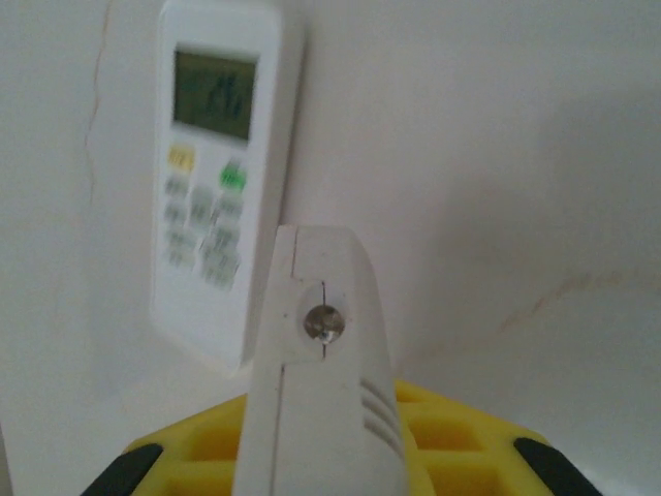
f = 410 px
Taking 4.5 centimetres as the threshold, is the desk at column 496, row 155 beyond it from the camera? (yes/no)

Yes

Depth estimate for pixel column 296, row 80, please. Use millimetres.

Roughly 128 millimetres from the viewpoint.

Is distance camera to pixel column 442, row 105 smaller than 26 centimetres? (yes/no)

Yes

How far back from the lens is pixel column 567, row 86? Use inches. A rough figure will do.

It's roughly 4 inches from the lens.

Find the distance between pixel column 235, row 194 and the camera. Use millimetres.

Maybe 136 millimetres.

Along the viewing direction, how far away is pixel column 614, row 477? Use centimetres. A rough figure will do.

Around 11 centimetres.

